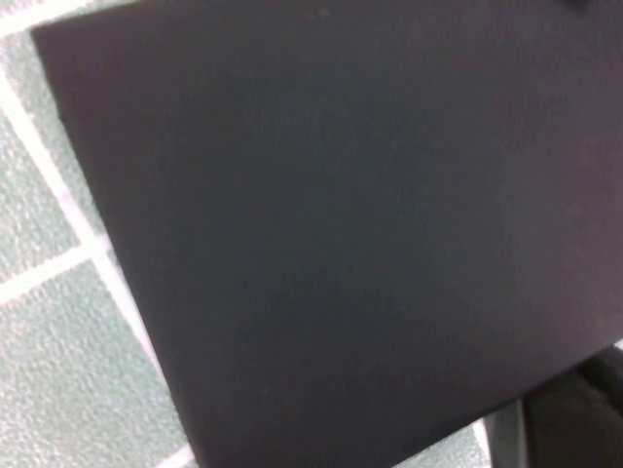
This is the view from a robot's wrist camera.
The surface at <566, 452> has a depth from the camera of 65mm.
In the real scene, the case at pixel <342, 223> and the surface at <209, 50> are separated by 40mm, point to point.
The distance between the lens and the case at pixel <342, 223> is 113mm.
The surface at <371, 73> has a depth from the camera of 115mm.
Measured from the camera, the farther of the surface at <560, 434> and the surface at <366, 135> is the surface at <366, 135>.
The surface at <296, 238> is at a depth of 111mm.
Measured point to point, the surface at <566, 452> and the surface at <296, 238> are 60mm apart.
